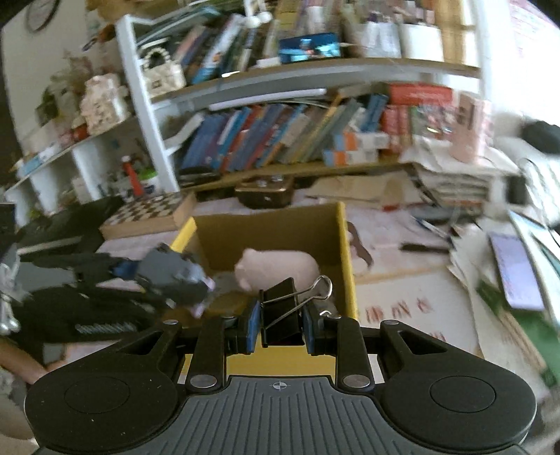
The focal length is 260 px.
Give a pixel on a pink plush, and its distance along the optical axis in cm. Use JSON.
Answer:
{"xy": [277, 268], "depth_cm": 31.1}

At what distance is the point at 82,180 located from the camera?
0.819m

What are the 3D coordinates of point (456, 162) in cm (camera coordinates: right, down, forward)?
(40.3, -18.2, 48.3)

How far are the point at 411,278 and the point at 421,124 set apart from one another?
18.78 inches

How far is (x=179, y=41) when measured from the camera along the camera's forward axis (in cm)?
50.9

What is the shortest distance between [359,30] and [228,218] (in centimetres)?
53.4

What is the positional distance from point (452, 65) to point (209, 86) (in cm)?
64.2

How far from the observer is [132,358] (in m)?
0.060

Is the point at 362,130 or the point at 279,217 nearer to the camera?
the point at 279,217

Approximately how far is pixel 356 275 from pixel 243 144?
1.694ft

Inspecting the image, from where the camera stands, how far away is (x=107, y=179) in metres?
0.894

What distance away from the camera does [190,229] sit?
0.397 meters

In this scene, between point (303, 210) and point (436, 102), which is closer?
point (303, 210)

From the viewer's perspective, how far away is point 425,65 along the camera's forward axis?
0.472m

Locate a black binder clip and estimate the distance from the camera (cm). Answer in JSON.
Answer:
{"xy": [282, 315], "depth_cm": 12.4}

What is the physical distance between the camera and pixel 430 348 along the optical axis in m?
0.065

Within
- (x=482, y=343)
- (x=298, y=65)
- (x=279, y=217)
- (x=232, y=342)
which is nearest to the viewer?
(x=232, y=342)

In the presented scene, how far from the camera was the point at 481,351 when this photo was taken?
23.8 cm

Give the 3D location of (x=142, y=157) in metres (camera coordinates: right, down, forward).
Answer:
(-0.541, -0.330, 0.879)
